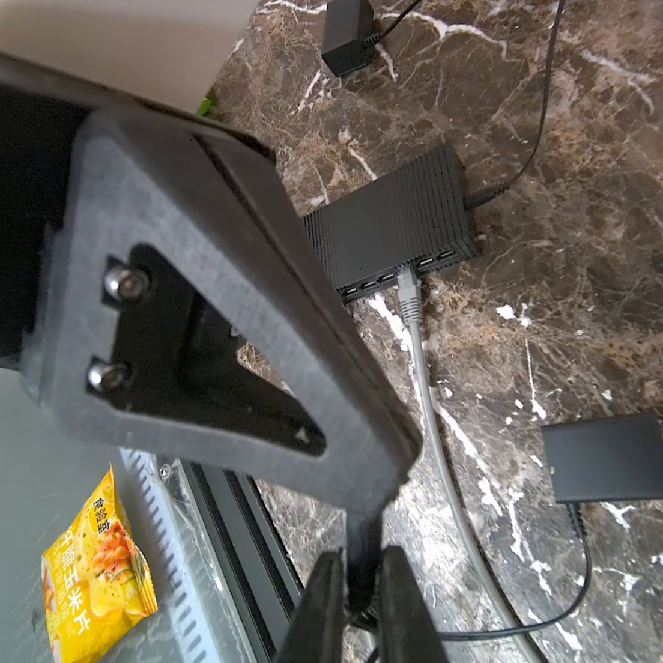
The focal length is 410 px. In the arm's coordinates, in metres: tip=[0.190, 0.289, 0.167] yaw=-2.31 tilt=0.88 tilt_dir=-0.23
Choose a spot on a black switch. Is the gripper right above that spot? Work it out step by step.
Black switch: at (393, 217)
Where the gripper would land: (357, 570)
Gap right in the picture ≈ -0.047 m (measured in the arm's xy plane; from this camera angle, the point appears right of the landing spot)
Gap up in the picture ≈ 0.167 m
Picture right, in the arm's axes = (cos(yaw), sin(yaw)) = (cos(-2.31), sin(-2.31)) = (-0.674, -0.739)
Picture up, in the arm's axes = (-sin(yaw), cos(yaw)) = (0.739, -0.674)
Move = gap right × picture right + gap up × picture up = -0.047 × (-0.674, -0.739) + 0.167 × (0.739, -0.674) = (0.155, -0.078) m
Target = tip + move = (0.190, 0.289) + (0.155, -0.078) = (0.345, 0.211) m
Distance to move = √(0.155² + (-0.078)²) = 0.174 m
Lined up (within 0.02 m)? 0.174 ≥ 0.02, so no
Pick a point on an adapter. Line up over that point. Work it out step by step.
Adapter: at (608, 460)
Where the gripper would land: (357, 570)
Gap right in the picture ≈ 0.054 m
Gap up in the picture ≈ 0.022 m
Picture right, in the arm's axes = (cos(yaw), sin(yaw)) = (cos(-2.31), sin(-2.31)) = (-0.674, -0.739)
Picture up, in the arm's axes = (-sin(yaw), cos(yaw)) = (0.739, -0.674)
Move = gap right × picture right + gap up × picture up = 0.054 × (-0.674, -0.739) + 0.022 × (0.739, -0.674) = (-0.020, -0.055) m
Target = tip + move = (0.190, 0.289) + (-0.020, -0.055) = (0.170, 0.234) m
Distance to move = √((-0.020)² + (-0.055)²) = 0.059 m
Lined up before moving (within 0.02 m)? 0.059 ≥ 0.02, so no
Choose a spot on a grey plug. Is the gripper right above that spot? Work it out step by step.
Grey plug: at (408, 290)
Where the gripper would land: (357, 570)
Gap right in the picture ≈ -0.043 m (measured in the arm's xy plane; from this camera angle, the point appears right of the landing spot)
Gap up in the picture ≈ 0.122 m
Picture right, in the arm's axes = (cos(yaw), sin(yaw)) = (cos(-2.31), sin(-2.31)) = (-0.674, -0.739)
Picture up, in the arm's axes = (-sin(yaw), cos(yaw)) = (0.739, -0.674)
Move = gap right × picture right + gap up × picture up = -0.043 × (-0.674, -0.739) + 0.122 × (0.739, -0.674) = (0.119, -0.050) m
Target = tip + move = (0.190, 0.289) + (0.119, -0.050) = (0.309, 0.239) m
Distance to move = √(0.119² + (-0.050)²) = 0.129 m
Lined up (within 0.02 m)? 0.129 ≥ 0.02, so no
